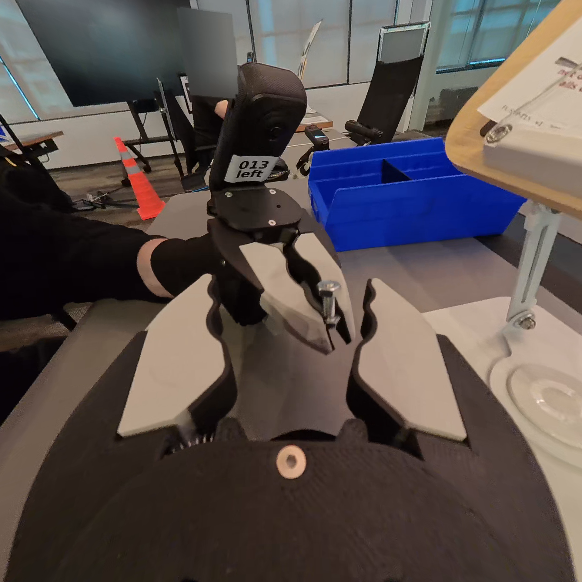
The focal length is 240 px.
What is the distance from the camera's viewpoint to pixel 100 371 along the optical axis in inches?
10.03

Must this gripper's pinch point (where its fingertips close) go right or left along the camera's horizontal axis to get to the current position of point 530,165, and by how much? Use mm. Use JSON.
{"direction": "right", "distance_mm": 126}

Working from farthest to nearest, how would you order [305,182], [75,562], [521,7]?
[521,7] > [305,182] > [75,562]

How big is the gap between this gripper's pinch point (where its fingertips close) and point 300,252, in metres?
0.045

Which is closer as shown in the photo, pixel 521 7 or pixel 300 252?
pixel 300 252

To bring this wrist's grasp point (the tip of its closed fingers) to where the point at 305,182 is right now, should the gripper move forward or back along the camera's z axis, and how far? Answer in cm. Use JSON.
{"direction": "forward", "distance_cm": 50.6}

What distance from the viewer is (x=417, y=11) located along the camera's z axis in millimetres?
3609

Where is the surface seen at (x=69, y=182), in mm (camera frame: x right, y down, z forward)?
(-3411, -1665, 3761)

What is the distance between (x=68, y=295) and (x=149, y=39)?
3838 millimetres

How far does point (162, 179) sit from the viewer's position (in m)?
3.568

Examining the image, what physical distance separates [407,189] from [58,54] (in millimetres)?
4328

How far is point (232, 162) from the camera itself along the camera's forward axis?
0.577 feet

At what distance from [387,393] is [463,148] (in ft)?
0.665

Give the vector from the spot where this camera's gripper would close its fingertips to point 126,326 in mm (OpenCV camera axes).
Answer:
(-204, 52, 156)

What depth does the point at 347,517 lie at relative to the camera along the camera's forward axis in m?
0.043

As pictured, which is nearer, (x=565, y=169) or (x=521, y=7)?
(x=565, y=169)

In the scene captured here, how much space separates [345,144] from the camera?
1277 millimetres

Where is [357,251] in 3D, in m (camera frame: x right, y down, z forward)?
(0.105, -0.062, 0.384)

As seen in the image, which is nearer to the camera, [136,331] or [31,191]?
[136,331]

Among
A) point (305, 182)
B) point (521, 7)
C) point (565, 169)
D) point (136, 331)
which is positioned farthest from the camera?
point (521, 7)

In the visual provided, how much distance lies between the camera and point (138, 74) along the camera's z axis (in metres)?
2.842

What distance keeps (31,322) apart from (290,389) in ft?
6.701

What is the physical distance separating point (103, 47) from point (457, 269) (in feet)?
13.771

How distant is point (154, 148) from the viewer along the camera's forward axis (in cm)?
438.9

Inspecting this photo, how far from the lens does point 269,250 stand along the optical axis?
17.6cm

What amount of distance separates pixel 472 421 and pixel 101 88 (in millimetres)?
4368

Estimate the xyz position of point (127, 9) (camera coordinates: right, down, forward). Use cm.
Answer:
(-169.6, -291.4, 252.8)
